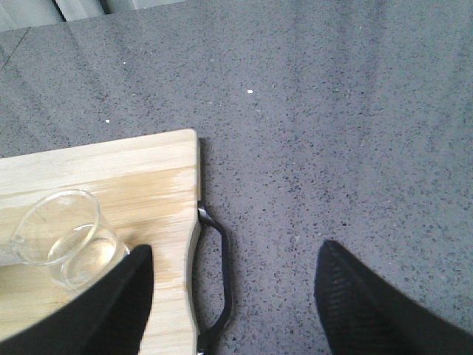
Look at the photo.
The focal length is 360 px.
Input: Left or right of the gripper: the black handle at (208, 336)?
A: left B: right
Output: A
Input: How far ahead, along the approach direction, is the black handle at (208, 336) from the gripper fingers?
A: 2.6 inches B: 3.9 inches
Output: A
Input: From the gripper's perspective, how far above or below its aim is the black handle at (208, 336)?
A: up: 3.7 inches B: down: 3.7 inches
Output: B
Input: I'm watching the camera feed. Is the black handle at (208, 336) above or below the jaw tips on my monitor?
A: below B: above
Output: A
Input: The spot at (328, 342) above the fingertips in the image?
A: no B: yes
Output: A
